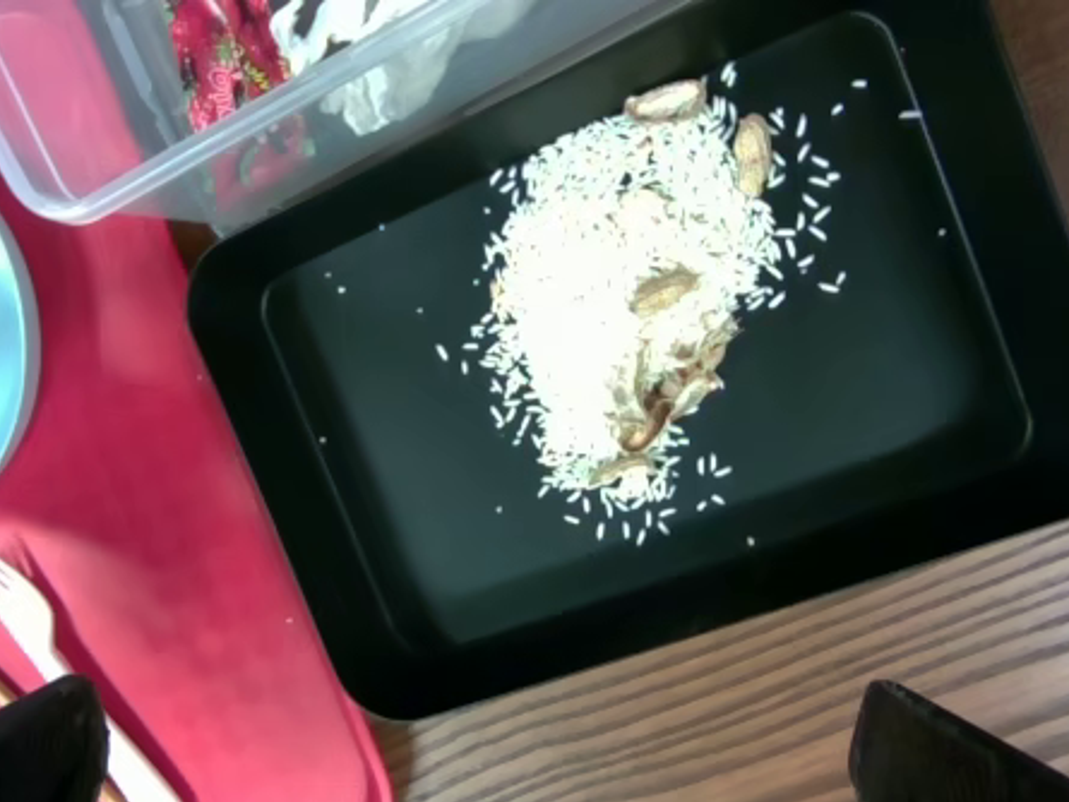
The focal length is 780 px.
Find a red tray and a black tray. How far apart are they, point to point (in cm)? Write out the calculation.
Red tray: at (126, 493), depth ≈ 33.5 cm
Black tray: at (921, 421), depth ≈ 27.2 cm
Difference across the image ≈ 30.9 cm
Depth difference = 33.5 − 27.2 = 6.3 cm
Total distance = √(difference across the image² + depth difference²) = √(30.9² + 6.3²) = 31.5 cm
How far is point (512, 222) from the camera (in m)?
0.289
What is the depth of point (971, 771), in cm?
7.3
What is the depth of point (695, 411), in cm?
28.5
